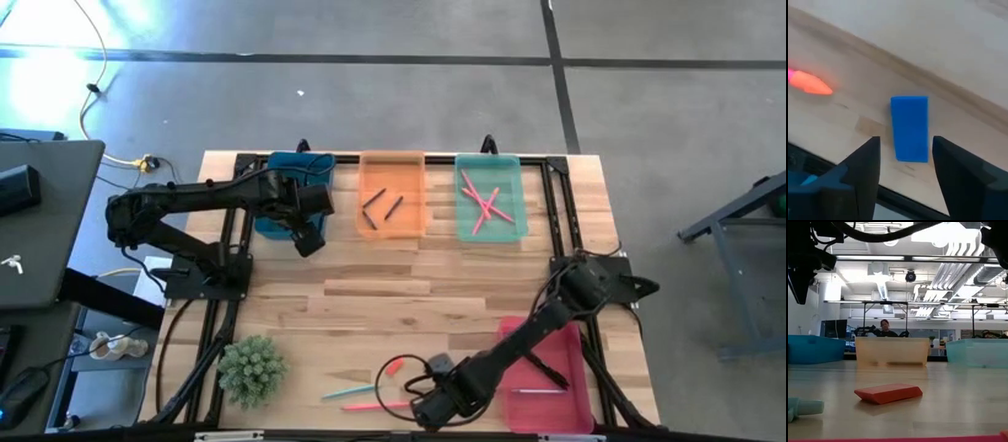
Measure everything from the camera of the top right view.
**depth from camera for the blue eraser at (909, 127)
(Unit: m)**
0.122 m, roughly.

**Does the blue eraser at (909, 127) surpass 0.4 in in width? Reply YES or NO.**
YES

